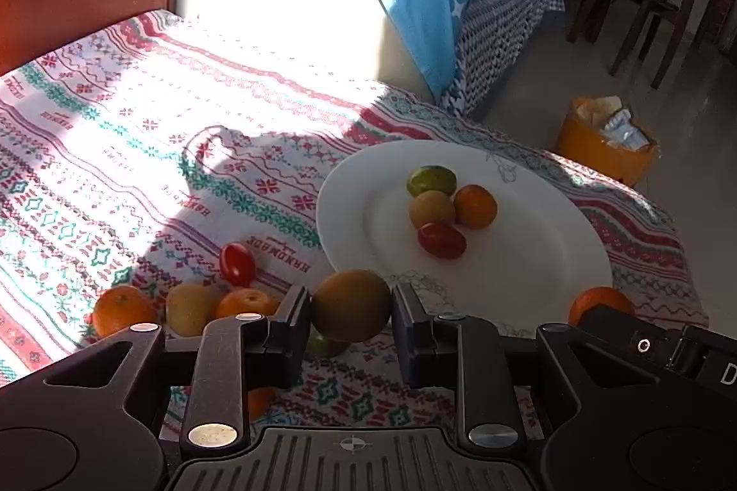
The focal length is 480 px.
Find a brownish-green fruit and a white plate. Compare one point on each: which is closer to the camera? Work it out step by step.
Brownish-green fruit: pixel (351, 304), depth ≈ 13.6 cm
White plate: pixel (519, 275), depth ≈ 29.1 cm
Comparison: 13.6 < 29.1
Closer to the camera: brownish-green fruit
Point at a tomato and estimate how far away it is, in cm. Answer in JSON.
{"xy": [440, 240], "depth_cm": 28.5}
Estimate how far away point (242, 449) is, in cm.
6.1
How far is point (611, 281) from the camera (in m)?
0.28
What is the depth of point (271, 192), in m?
0.32
